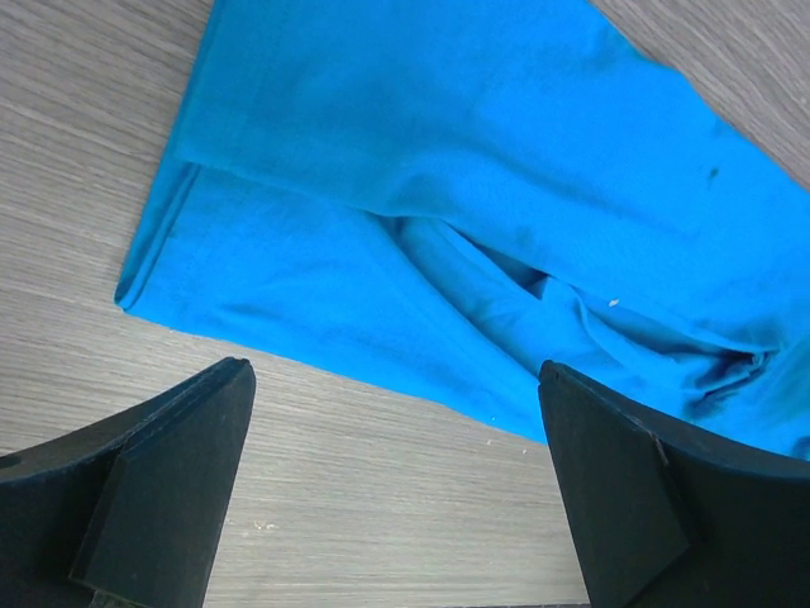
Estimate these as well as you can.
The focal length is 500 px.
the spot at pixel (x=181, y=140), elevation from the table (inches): 0.7
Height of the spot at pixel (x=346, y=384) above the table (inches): 0.0
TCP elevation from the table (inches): 3.6
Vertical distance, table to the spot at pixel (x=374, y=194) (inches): 0.6
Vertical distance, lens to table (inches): 8.0
